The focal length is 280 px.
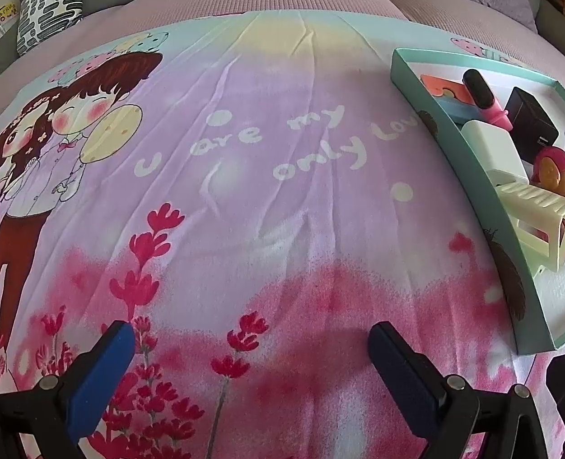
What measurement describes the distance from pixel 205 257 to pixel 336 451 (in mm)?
114

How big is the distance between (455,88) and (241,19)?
0.264 meters

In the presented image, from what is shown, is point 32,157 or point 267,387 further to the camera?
point 32,157

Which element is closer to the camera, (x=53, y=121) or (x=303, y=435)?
(x=303, y=435)

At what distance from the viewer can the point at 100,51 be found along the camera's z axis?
0.969ft

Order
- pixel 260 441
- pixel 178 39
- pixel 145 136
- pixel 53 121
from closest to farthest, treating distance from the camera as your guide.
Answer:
pixel 260 441 < pixel 145 136 < pixel 53 121 < pixel 178 39

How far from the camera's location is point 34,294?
127 mm

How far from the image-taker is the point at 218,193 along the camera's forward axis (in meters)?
0.155

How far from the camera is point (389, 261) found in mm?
131

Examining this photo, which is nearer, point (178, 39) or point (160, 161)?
point (160, 161)

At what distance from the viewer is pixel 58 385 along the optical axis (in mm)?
53

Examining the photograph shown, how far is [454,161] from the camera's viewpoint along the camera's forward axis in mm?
151

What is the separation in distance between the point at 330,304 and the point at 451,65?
24.0 centimetres

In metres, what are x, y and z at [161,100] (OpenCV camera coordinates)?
(-0.100, -0.113, 0.203)

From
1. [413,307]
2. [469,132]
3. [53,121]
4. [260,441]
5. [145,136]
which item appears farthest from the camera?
[53,121]

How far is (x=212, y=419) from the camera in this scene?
0.098 m

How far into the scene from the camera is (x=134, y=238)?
14.3cm

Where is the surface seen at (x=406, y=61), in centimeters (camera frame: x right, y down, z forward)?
(10.8, -14.1, 18.5)

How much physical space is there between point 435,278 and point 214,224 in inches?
4.69

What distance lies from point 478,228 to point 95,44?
62.6 centimetres

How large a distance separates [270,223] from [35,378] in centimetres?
17.7

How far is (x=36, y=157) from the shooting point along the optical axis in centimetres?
19.4

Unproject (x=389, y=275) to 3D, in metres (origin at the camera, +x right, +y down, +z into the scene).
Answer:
(0.052, 0.022, 0.127)
